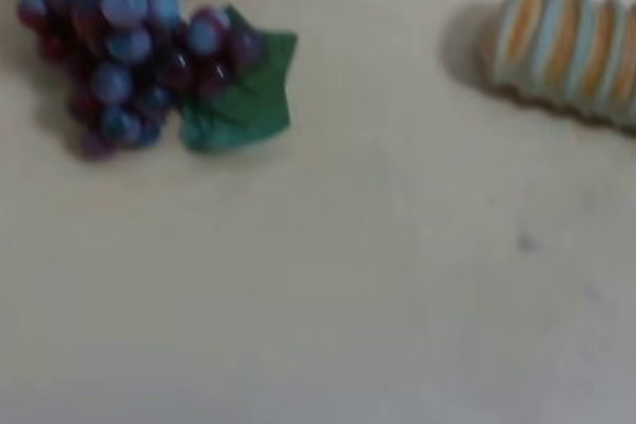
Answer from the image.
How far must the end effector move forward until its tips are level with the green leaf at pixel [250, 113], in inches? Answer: 10.8 in
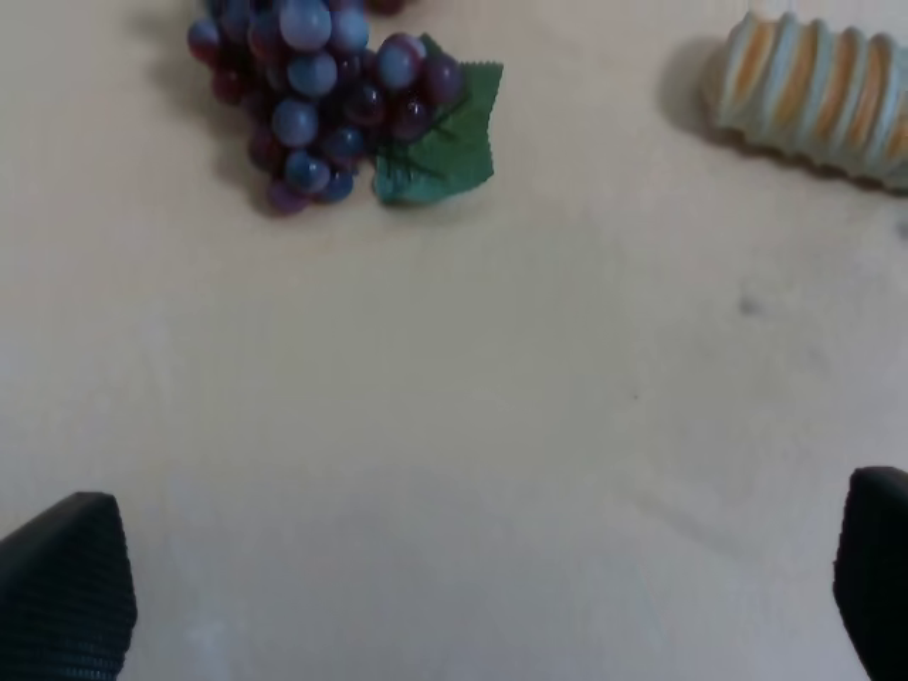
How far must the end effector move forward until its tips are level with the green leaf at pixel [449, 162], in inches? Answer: 10.6 in
